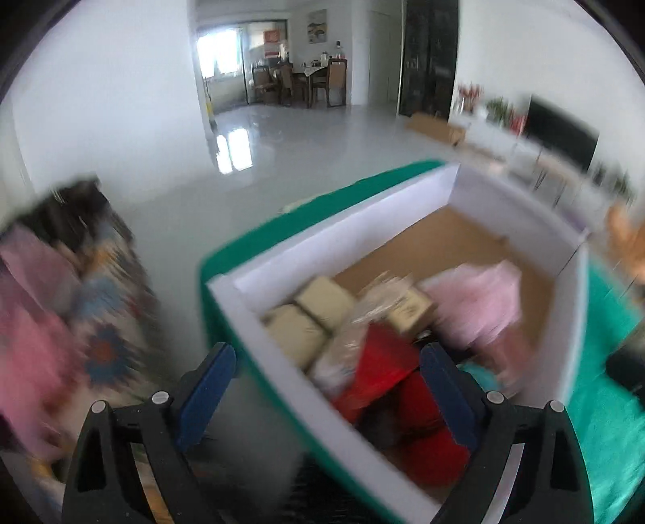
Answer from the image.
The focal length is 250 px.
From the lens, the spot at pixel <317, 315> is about 27 cm away.
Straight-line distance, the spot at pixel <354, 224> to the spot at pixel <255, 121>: 346 cm.
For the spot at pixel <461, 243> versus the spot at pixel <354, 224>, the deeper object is the spot at pixel <461, 243>.
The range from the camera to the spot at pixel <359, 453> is 12 cm.
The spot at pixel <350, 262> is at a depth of 34 cm.
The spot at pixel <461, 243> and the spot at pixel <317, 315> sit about 29 cm from each other.
